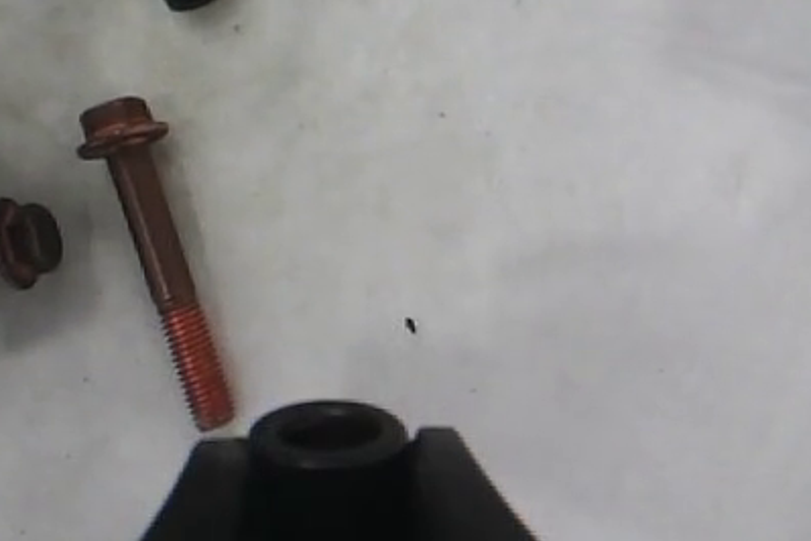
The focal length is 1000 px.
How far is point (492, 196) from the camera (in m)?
0.212
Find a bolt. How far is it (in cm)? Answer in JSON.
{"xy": [118, 129], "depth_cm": 20.6}
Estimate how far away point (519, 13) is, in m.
0.214
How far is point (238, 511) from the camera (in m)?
0.098
